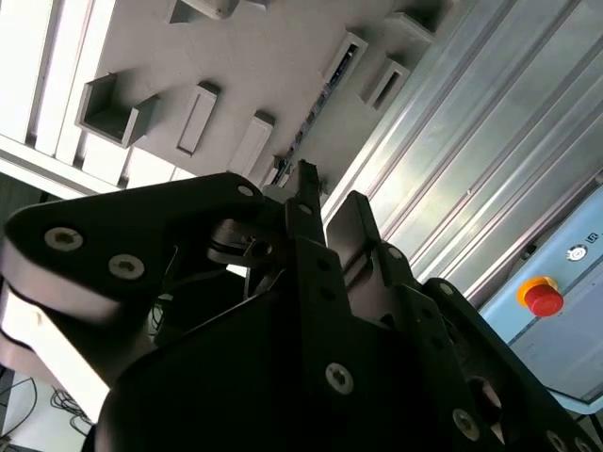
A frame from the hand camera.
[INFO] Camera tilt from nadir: 31 deg
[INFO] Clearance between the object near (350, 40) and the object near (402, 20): 0.8 inches
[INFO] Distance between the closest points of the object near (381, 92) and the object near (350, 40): 0.7 inches
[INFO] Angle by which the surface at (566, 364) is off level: 2 deg
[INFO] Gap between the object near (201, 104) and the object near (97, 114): 0.8 inches
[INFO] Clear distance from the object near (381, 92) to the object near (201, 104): 4.2 inches
